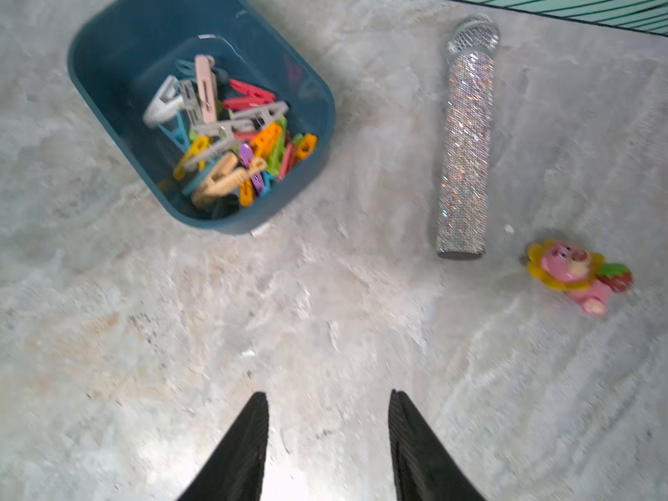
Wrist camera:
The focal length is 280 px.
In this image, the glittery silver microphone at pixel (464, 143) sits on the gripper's right.
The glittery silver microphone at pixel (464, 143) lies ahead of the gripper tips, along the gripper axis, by 211 mm.
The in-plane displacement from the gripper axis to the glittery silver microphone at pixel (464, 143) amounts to 130 mm to the right and 52 mm up.
